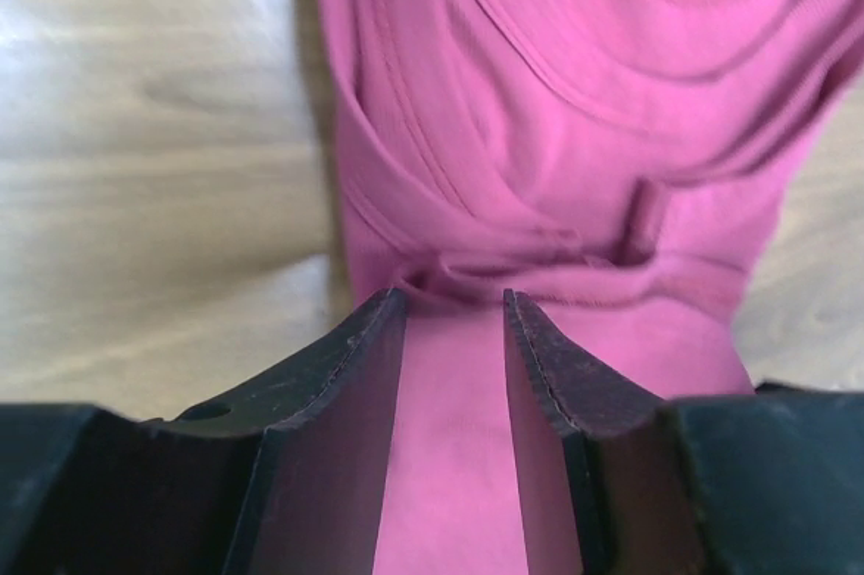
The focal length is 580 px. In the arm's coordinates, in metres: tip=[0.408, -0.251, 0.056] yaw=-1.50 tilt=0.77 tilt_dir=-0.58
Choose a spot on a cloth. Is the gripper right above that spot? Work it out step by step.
Cloth: at (583, 103)
Going straight down, the gripper lands at: (422, 278)
Offset right in the image ~ 0.067 m
Offset up in the image ~ 0.045 m
Image right, in the arm's axes = (cos(yaw), sin(yaw)) = (cos(-1.50), sin(-1.50)) = (0.071, -0.997)
Image up, in the arm's axes = (-sin(yaw), cos(yaw)) = (0.997, 0.071)
Move = offset right * image right + offset up * image up = 0.067 * (0.071, -0.997) + 0.045 * (0.997, 0.071) = (0.050, -0.064) m
New position = tip + move = (0.408, -0.251) + (0.050, -0.064) = (0.458, -0.315) m
Distance to move = sqrt(0.050**2 + (-0.064)**2) = 0.081 m
Lined up (within 0.02 m)? 0.081 >= 0.02, so no
